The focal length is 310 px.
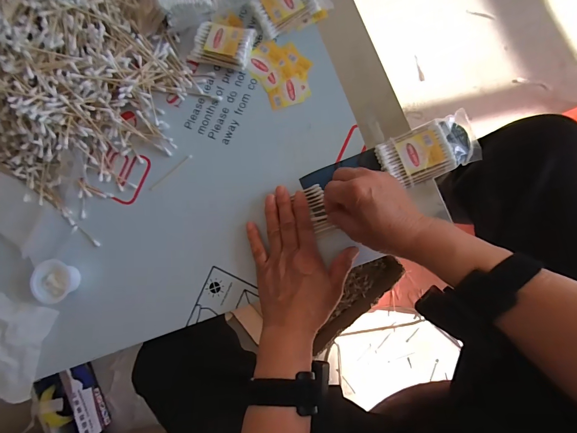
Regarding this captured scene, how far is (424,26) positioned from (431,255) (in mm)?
843

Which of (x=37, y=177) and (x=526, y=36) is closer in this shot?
(x=37, y=177)

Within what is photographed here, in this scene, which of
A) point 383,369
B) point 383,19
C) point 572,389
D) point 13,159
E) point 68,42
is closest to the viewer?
point 572,389

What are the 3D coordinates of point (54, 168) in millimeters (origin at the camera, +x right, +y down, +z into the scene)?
(-319, -65, 426)

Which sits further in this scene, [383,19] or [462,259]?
[383,19]

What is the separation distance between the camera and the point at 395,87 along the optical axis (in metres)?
0.841

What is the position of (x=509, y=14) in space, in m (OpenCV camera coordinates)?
(0.600, -0.549, 0.847)

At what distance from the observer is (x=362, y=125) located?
38.4 centimetres

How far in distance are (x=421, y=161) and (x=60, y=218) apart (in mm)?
466

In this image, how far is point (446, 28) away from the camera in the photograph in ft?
2.779

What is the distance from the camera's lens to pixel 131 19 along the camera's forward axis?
1.371 feet

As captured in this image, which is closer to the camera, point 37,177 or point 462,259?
point 462,259

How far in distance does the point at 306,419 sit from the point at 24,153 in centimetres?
48.4

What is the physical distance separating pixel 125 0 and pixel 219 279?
1.274 feet

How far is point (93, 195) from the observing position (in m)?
0.417

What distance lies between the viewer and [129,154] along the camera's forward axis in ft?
1.375

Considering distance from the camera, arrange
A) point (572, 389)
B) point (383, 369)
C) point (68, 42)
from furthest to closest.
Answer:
1. point (383, 369)
2. point (68, 42)
3. point (572, 389)

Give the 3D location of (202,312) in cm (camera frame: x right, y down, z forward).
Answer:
(-10.7, 12.0, 39.1)

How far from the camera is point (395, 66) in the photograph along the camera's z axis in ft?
2.783

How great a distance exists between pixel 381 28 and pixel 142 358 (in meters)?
0.960

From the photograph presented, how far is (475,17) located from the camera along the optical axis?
0.834 m

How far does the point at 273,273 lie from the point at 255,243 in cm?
4.4

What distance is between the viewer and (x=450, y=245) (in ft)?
0.889
